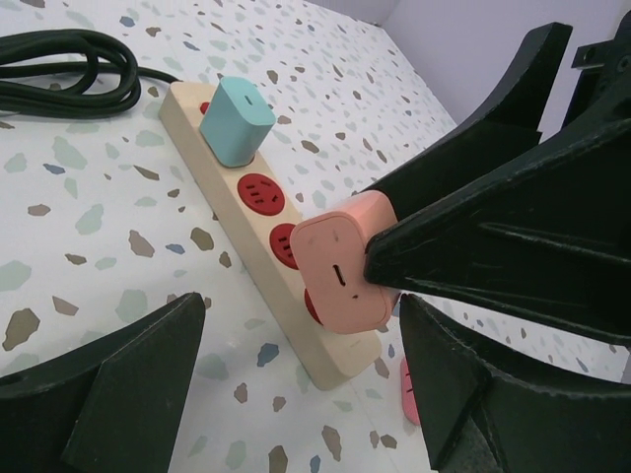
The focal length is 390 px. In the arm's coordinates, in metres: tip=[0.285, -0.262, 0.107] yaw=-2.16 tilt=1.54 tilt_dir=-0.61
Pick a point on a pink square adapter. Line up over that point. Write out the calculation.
Pink square adapter: pixel (329, 241)
Spot straight below the gripper: (300, 303)
Offset right in the picture ≈ -0.008 m, after correcting for the viewing angle (in raw pixels, the point is right of the landing spot)
Offset up in the picture ≈ 0.004 m
Picture right, in the arm's axes = (cos(yaw), sin(yaw)) = (cos(-2.16), sin(-2.16)) = (-0.556, -0.831)
Picture up, in the arm's axes = (-sin(yaw), cos(yaw)) = (0.831, -0.556)
Move = offset right · picture right + offset up · picture up = -0.008 · (-0.556, -0.831) + 0.004 · (0.831, -0.556) = (0.008, 0.004) m
Goal = tip + move = (0.285, -0.262) + (0.008, 0.004) = (0.293, -0.258) m
Length of the move = √(0.008² + 0.004²) = 0.009 m
Lined up before the move (within 0.02 m)? 0.009 < 0.02, so yes
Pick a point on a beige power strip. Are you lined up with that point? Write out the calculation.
Beige power strip: pixel (333, 359)
Spot straight below the gripper: (300, 303)
Offset right in the picture ≈ 0.063 m
Offset up in the picture ≈ 0.018 m, after correcting for the viewing angle (in raw pixels, the point is below the landing spot)
Picture right, in the arm's axes = (cos(yaw), sin(yaw)) = (cos(-2.16), sin(-2.16)) = (-0.556, -0.831)
Picture up, in the arm's axes = (-sin(yaw), cos(yaw)) = (0.831, -0.556)
Move = offset right · picture right + offset up · picture up = 0.063 · (-0.556, -0.831) + 0.018 · (0.831, -0.556) = (-0.020, -0.062) m
Goal = tip + move = (0.285, -0.262) + (-0.020, -0.062) = (0.265, -0.324) m
Length of the move = √((-0.020)² + (-0.062)²) = 0.065 m
Lined up (within 0.02 m)? 0.065 ≥ 0.02, so no
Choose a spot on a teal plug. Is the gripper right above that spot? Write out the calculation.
Teal plug: pixel (238, 120)
Spot straight below the gripper: (300, 303)
Offset right in the picture ≈ -0.033 m
Offset up in the picture ≈ 0.136 m
Picture right, in the arm's axes = (cos(yaw), sin(yaw)) = (cos(-2.16), sin(-2.16)) = (-0.556, -0.831)
Picture up, in the arm's axes = (-sin(yaw), cos(yaw)) = (0.831, -0.556)
Move = offset right · picture right + offset up · picture up = -0.033 · (-0.556, -0.831) + 0.136 · (0.831, -0.556) = (0.131, -0.048) m
Goal = tip + move = (0.285, -0.262) + (0.131, -0.048) = (0.416, -0.310) m
Length of the move = √(0.131² + (-0.048)²) = 0.140 m
Lined up (within 0.02 m)? 0.140 ≥ 0.02, so no
